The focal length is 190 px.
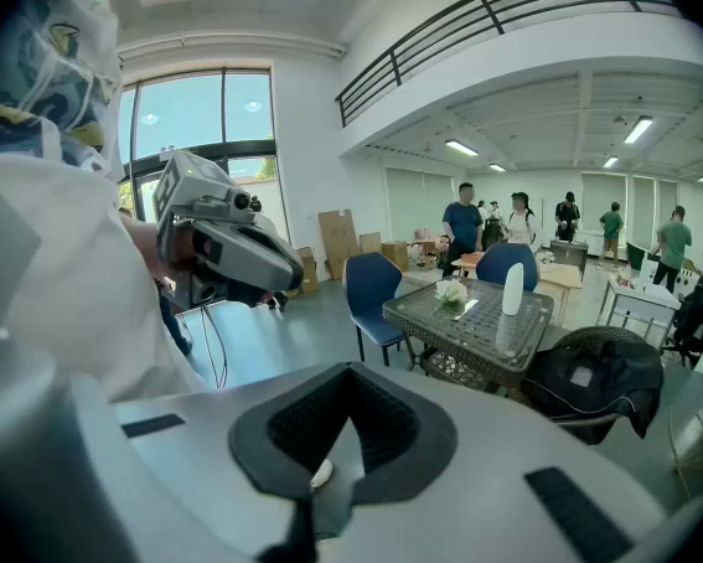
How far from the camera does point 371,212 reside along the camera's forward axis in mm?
4058

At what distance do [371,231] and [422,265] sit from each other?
161.6 centimetres

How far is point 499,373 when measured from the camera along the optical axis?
16.66 inches

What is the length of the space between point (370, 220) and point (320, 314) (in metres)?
2.558

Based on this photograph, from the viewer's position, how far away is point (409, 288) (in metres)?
2.880

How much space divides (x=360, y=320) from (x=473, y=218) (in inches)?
90.28

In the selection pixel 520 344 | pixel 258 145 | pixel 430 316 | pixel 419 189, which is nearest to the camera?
pixel 520 344

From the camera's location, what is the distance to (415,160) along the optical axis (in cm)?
440.3

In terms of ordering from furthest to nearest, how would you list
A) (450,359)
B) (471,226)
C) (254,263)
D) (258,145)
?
(258,145) > (471,226) > (450,359) > (254,263)

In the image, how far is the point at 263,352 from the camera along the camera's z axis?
72.74 inches

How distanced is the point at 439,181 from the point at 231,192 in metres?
6.474

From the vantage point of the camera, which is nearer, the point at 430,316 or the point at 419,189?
the point at 430,316

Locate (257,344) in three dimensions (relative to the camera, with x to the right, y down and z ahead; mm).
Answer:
(-1088, 731, 1988)

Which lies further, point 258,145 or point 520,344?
point 258,145

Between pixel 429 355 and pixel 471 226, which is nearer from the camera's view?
pixel 429 355

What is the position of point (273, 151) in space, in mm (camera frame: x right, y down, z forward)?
(-1448, -2377, 2870)

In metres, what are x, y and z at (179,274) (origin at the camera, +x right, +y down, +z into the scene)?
(-0.189, -0.006, 0.163)

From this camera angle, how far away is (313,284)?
124.70 inches

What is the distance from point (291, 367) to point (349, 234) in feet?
8.676

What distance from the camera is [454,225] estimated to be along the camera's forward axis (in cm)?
242.0

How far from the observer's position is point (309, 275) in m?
3.074

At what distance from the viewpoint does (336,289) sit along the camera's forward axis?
324.2cm

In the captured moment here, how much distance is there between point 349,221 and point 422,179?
292.4 centimetres
